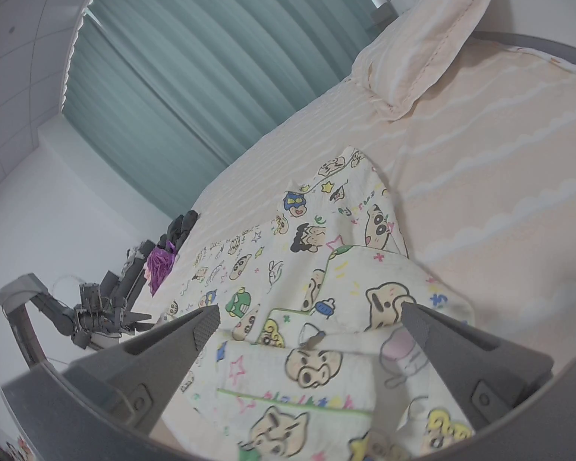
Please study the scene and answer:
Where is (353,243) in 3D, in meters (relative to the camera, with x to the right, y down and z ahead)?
(0.066, 0.014, 0.187)

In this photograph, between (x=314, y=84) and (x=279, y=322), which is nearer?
(x=279, y=322)

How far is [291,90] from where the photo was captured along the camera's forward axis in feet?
4.048

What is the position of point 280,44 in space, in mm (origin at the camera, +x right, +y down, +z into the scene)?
(-83, -1287, 993)

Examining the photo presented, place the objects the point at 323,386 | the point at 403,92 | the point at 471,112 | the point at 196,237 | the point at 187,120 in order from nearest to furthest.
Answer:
the point at 323,386 < the point at 471,112 < the point at 403,92 < the point at 196,237 < the point at 187,120

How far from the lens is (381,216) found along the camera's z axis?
17.1cm

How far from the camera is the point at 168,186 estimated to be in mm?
2150

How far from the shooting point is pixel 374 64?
0.341 m

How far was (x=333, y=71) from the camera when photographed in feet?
3.606

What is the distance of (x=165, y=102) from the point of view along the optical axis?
1396 millimetres

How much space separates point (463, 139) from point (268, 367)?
33.1 cm

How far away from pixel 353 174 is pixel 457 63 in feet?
1.273

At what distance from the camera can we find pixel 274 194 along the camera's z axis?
0.443 meters

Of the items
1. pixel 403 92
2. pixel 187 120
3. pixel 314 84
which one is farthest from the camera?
pixel 187 120

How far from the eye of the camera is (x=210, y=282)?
397 millimetres

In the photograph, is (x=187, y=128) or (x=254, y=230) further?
(x=187, y=128)

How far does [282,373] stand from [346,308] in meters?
0.081

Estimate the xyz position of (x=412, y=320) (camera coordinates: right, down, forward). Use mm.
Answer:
(56, 43, 75)

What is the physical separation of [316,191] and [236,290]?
20.4 cm

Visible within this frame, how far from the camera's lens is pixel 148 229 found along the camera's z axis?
2.430 m

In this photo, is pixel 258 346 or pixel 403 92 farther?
pixel 403 92

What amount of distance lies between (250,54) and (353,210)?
155.7cm

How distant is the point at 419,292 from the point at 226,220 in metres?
0.552
